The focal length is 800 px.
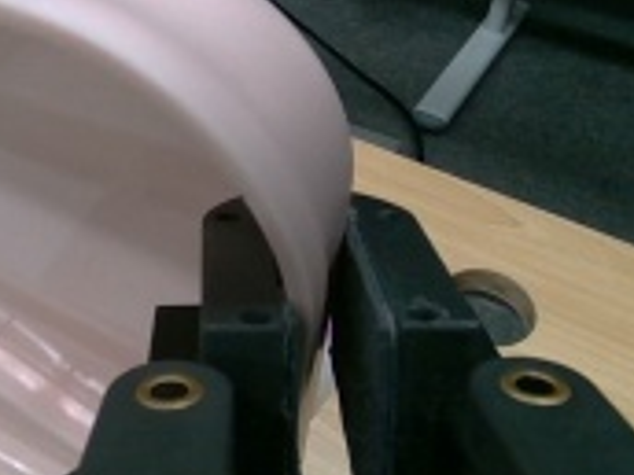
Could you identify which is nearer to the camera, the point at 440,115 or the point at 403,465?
the point at 403,465

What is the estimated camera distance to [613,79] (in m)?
1.685

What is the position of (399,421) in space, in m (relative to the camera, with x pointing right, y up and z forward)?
(0.008, -0.017, 0.078)

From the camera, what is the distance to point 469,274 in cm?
44.0

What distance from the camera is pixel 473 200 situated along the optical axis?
1.571 ft

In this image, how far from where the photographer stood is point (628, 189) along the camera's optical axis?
1.470m

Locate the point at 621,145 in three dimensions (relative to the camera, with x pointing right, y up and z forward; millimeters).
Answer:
(561, 174, 1551)

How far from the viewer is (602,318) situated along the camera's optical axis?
0.429 metres

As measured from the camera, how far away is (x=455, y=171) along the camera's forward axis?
145.7 centimetres

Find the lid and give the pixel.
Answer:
(16, 79)

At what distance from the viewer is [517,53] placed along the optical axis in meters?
1.724

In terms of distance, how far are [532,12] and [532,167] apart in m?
0.519

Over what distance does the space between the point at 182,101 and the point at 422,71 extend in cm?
162.5

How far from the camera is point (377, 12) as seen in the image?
178.6 cm

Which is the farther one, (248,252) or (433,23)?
(433,23)

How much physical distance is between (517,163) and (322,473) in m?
1.215

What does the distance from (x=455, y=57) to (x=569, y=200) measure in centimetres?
42.8

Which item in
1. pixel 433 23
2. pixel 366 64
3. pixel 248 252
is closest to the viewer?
pixel 248 252
